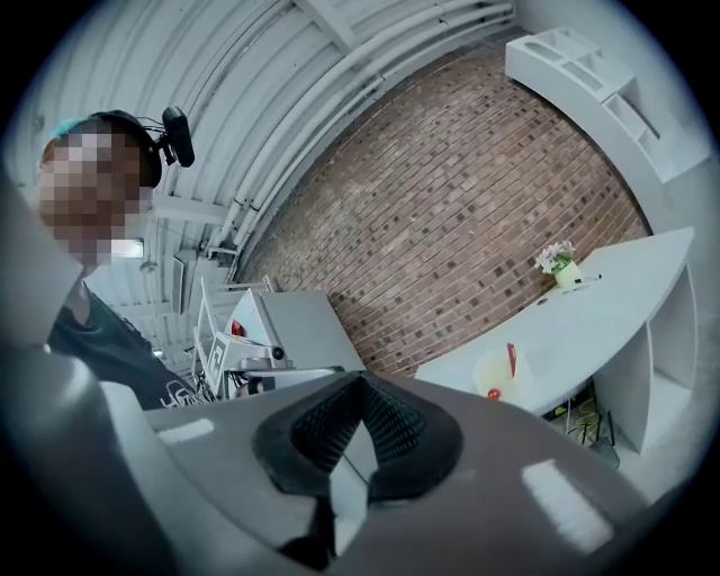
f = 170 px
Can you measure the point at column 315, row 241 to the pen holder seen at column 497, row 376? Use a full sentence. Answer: The Euclidean distance from the point at column 315, row 241 to the pen holder seen at column 497, row 376 measures 1318 mm.
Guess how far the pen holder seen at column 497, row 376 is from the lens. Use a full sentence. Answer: Judging by eye, the pen holder seen at column 497, row 376 is 317 mm from the camera.
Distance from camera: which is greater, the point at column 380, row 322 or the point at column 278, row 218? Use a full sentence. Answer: As for the point at column 380, row 322 and the point at column 278, row 218, the farther away is the point at column 278, row 218.
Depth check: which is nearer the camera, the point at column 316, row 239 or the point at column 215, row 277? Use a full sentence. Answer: For the point at column 316, row 239 versus the point at column 215, row 277, closer to the camera is the point at column 316, row 239.
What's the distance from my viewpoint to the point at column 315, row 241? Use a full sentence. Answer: The camera is separated from the point at column 315, row 241 by 1285 mm.
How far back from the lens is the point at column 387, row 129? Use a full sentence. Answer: Looking through the camera, the point at column 387, row 129 is about 943 mm away.
